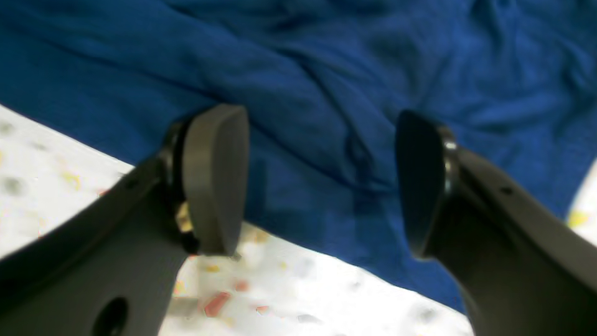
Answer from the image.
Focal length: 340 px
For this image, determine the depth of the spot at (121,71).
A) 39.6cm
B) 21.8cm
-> B
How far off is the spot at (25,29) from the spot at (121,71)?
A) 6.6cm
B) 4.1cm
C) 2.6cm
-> A
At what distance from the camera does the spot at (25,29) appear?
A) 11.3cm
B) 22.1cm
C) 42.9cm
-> B
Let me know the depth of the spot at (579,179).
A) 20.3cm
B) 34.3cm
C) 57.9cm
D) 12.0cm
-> A
